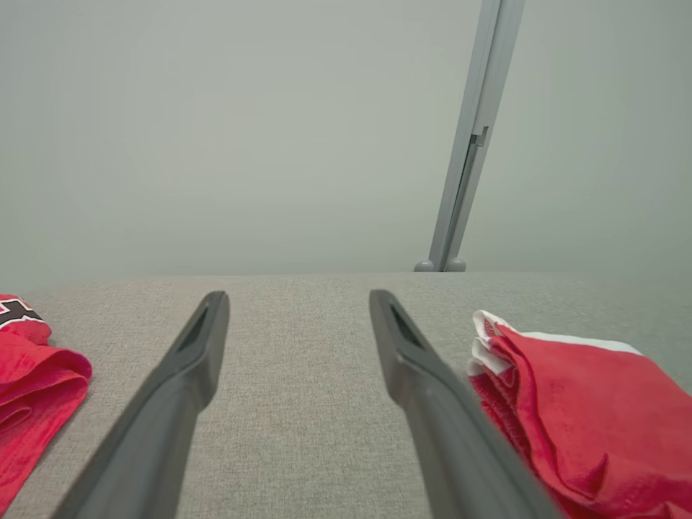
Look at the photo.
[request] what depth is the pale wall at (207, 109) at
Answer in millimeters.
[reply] 573 mm
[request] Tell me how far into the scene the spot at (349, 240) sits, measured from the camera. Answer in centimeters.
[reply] 72.1 cm
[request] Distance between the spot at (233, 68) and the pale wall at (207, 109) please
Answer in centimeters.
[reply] 7.7 cm
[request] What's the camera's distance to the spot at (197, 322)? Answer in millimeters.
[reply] 85 mm
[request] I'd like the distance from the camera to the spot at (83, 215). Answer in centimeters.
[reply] 61.2 cm
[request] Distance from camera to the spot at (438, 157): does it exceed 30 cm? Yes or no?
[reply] Yes
